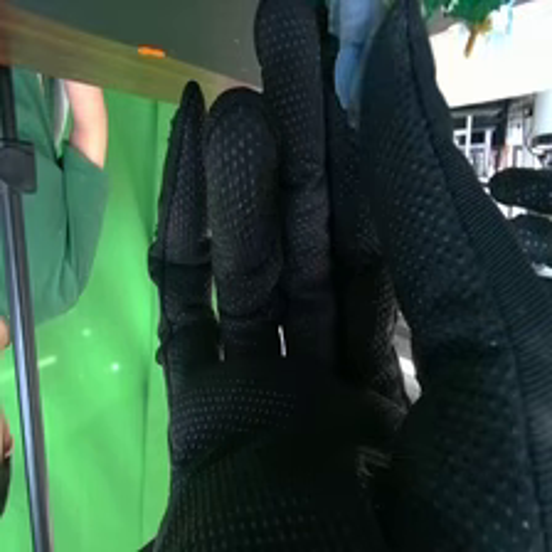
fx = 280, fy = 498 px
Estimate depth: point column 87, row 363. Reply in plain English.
The estimated depth of point column 87, row 363 from the camera is 101.0 centimeters.
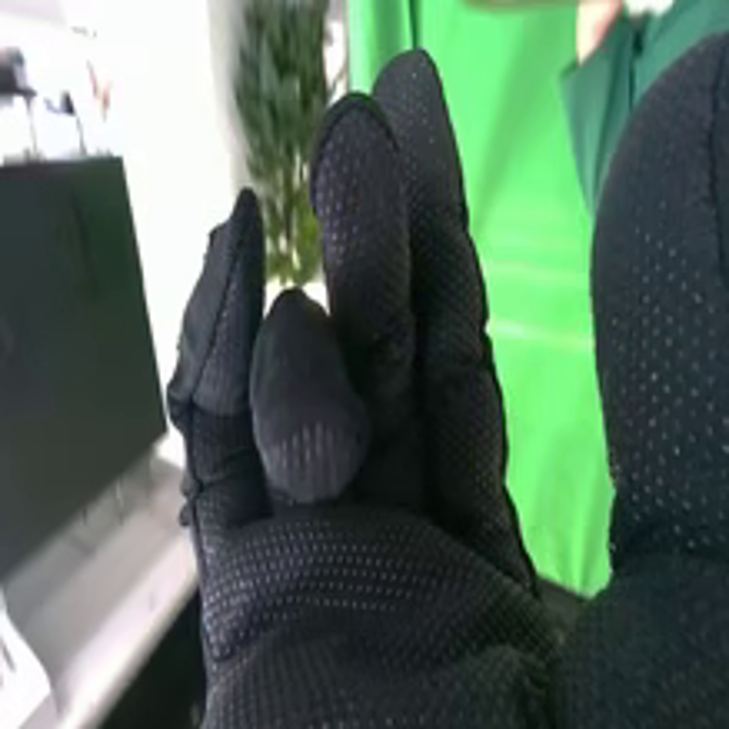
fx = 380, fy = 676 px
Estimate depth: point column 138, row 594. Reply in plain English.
The estimated depth of point column 138, row 594 from the camera is 229.2 centimeters.
